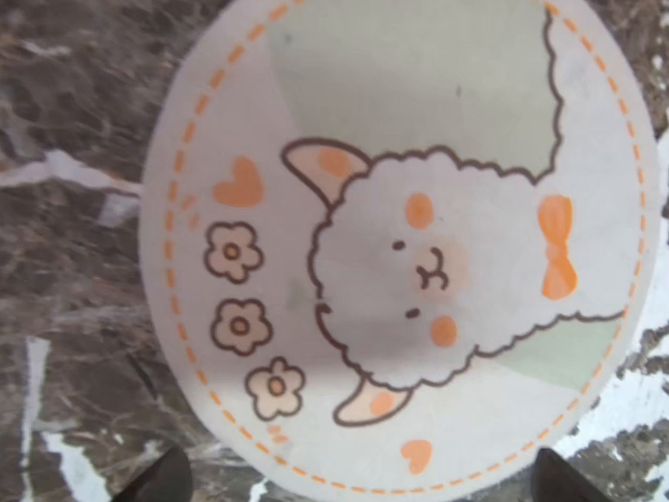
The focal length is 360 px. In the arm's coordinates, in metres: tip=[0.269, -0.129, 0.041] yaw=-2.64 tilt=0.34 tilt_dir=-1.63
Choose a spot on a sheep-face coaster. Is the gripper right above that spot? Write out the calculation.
Sheep-face coaster: at (400, 203)
Spot straight below the gripper: (347, 403)
Error right in the image ≈ 0.018 m
Error up in the image ≈ 0.064 m
Image right, in the arm's axes = (cos(yaw), sin(yaw)) = (cos(-2.64), sin(-2.64)) = (-0.877, -0.481)
Image up, in the arm's axes = (-sin(yaw), cos(yaw)) = (0.481, -0.877)
Move = error right * image right + error up * image up = 0.018 * (-0.877, -0.481) + 0.064 * (0.481, -0.877) = (0.015, -0.065) m
Goal = tip + move = (0.269, -0.129) + (0.015, -0.065) = (0.284, -0.194) m
Distance to move = sqrt(0.015^2 + (-0.065)^2) = 0.067 m
Lined up (within 0.02 m)? 0.067 >= 0.02, so no
